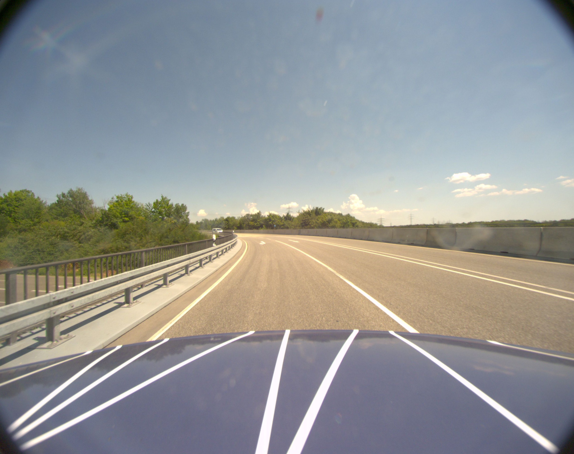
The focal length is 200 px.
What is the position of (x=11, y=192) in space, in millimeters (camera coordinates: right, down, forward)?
(-72304, -9672, 52768)

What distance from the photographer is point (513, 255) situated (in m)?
8.49

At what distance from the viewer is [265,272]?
8.00 meters

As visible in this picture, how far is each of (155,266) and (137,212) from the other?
5829 centimetres

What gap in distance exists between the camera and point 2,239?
1746 inches

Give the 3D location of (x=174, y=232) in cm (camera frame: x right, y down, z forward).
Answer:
(-2473, 80, 4391)

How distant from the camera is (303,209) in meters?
55.2

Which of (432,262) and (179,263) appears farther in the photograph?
(432,262)

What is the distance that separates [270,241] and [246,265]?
1494 cm

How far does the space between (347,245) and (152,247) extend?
42.2m

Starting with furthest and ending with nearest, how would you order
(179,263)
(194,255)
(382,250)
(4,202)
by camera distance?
(4,202) → (382,250) → (194,255) → (179,263)

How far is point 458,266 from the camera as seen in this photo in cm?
747

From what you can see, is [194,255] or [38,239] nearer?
[194,255]

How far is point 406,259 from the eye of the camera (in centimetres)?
947

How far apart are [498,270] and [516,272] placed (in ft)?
1.31

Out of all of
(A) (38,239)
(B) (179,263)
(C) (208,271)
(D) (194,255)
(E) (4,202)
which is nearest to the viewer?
(B) (179,263)

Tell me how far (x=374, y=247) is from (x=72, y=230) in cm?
5830

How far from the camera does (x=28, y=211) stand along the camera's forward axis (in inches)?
1879

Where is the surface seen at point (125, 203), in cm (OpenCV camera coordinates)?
(-4216, -667, 5225)

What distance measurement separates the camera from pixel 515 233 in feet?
28.1

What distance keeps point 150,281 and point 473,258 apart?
12.2 meters

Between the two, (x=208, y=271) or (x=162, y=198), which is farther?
(x=162, y=198)

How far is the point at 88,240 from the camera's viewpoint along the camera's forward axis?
141 ft
